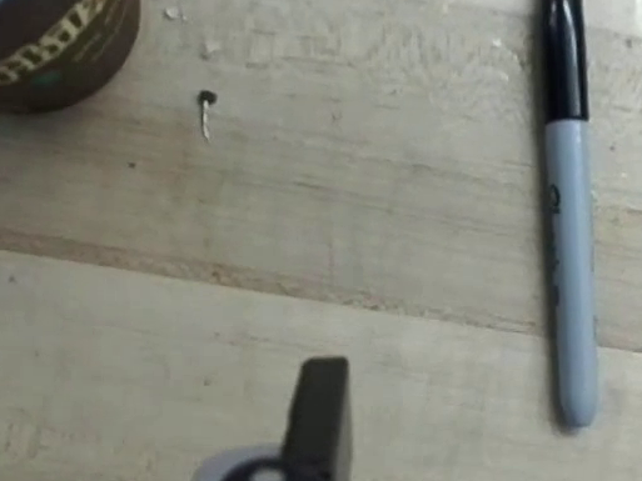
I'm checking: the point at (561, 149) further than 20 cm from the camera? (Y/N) Y
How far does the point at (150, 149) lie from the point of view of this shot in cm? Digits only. 26.3
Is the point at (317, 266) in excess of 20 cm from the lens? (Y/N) Y
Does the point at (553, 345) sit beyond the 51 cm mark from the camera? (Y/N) N
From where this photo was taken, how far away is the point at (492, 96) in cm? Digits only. 26.4
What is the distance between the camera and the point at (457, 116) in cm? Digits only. 26.4
